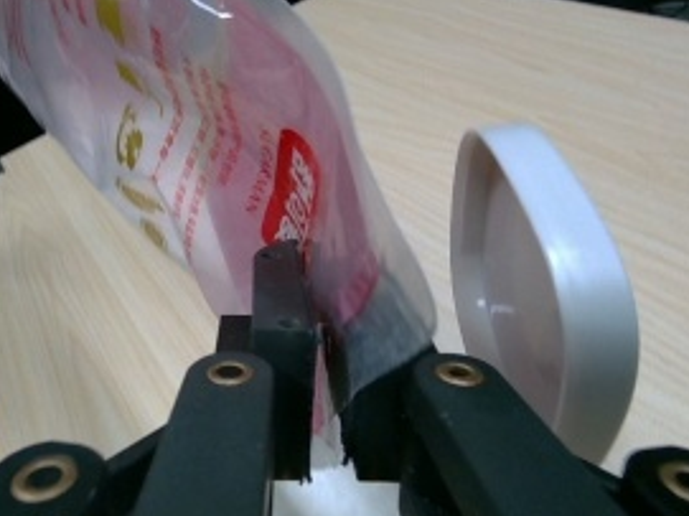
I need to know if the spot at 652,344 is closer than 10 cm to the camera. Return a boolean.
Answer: false
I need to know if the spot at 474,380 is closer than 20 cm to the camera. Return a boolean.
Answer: true
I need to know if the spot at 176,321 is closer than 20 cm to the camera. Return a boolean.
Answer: false
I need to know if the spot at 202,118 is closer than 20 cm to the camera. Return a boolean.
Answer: true
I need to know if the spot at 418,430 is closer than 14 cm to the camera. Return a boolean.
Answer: true
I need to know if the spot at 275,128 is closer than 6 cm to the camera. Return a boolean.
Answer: false
